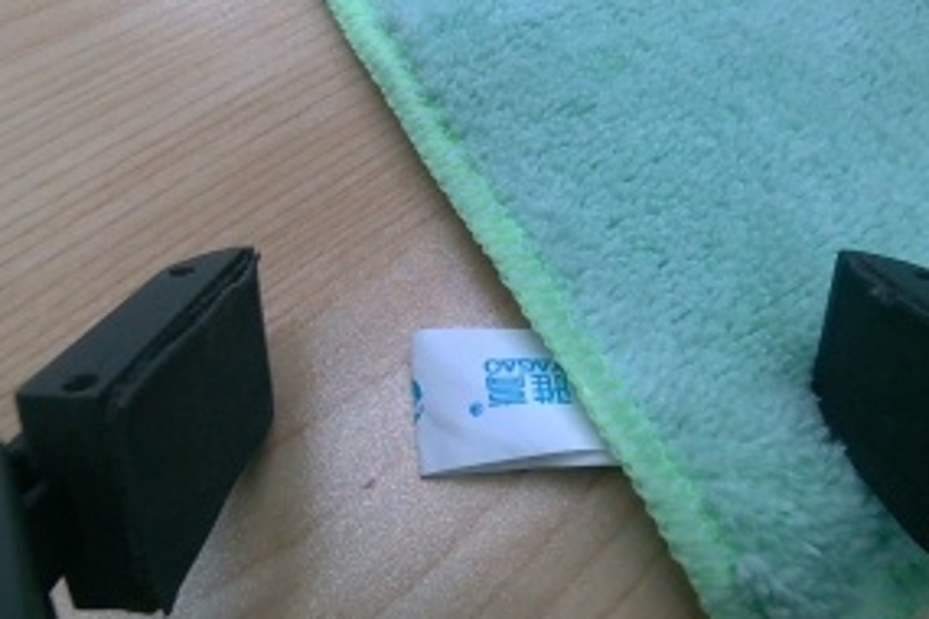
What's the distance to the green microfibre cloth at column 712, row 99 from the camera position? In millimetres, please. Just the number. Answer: 114
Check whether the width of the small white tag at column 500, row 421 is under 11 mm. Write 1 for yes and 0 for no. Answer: 0
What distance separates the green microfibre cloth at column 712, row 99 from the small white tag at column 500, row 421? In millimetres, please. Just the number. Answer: 62
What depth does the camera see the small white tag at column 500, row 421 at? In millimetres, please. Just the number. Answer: 98
